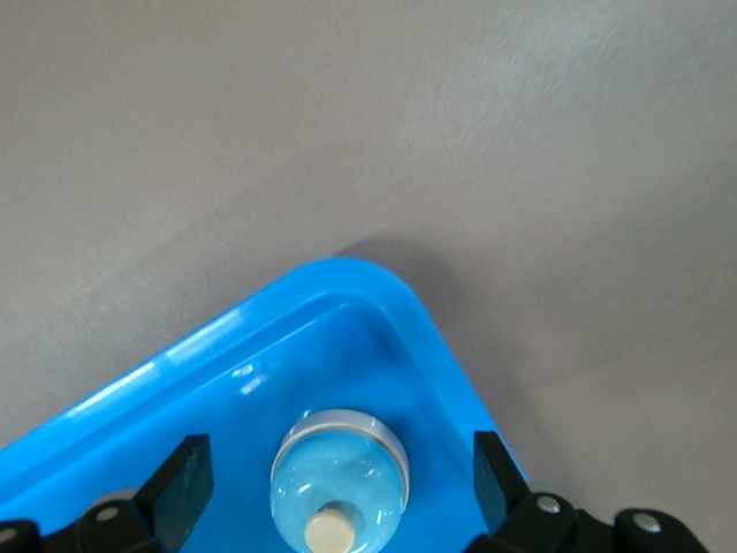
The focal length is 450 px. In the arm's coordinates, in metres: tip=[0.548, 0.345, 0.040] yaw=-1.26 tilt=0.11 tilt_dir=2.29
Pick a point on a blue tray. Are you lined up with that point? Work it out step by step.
Blue tray: pixel (336, 334)
Spot straight below the gripper: (355, 393)
Offset right in the picture ≈ -0.008 m
Offset up in the picture ≈ 0.028 m
Picture right, in the arm's axes = (cos(yaw), sin(yaw)) = (cos(-1.26), sin(-1.26)) = (0.306, -0.952)
Picture up, in the arm's axes = (-sin(yaw), cos(yaw)) = (0.952, 0.306)
Move = offset right · picture right + offset up · picture up = -0.008 · (0.306, -0.952) + 0.028 · (0.952, 0.306) = (0.024, 0.016) m
Goal = tip + move = (0.548, 0.345) + (0.024, 0.016) = (0.572, 0.361) m
Distance to move = √(0.024² + 0.016²) = 0.029 m
Lined up (within 0.02 m)? 0.029 ≥ 0.02, so no
